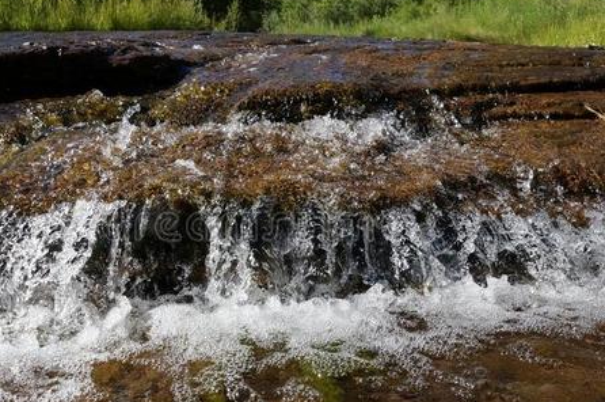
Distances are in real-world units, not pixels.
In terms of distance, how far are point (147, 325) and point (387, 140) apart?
187 centimetres

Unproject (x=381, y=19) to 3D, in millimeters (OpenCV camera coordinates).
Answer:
(1498, -3436, 13556)

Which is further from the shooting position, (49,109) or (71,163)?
(49,109)

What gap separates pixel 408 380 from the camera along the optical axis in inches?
91.5

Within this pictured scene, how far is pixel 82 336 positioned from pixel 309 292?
40.0 inches

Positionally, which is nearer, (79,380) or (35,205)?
(79,380)

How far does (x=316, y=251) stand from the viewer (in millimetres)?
3249

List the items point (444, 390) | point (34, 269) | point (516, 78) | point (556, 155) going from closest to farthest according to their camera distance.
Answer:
point (444, 390)
point (34, 269)
point (556, 155)
point (516, 78)

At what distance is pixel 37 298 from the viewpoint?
3.13 metres

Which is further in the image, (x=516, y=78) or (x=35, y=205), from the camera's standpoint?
(x=516, y=78)

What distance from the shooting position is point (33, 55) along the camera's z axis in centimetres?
512

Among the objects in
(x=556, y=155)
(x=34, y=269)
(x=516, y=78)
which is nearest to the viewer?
(x=34, y=269)

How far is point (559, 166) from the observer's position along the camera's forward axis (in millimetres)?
3715

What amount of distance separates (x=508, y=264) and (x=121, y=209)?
5.99 feet

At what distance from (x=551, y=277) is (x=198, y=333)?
1.64 metres

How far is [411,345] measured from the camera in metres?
2.61

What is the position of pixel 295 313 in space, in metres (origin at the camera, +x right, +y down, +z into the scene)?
(-0.03, 0.47, 2.99)

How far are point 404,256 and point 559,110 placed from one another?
171 cm

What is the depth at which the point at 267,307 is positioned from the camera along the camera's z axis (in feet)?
9.99

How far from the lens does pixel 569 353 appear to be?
2525 millimetres

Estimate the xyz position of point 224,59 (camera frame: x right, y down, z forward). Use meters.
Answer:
(-0.60, -1.09, 5.39)

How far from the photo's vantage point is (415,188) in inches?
136

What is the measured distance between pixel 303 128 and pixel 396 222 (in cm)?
112
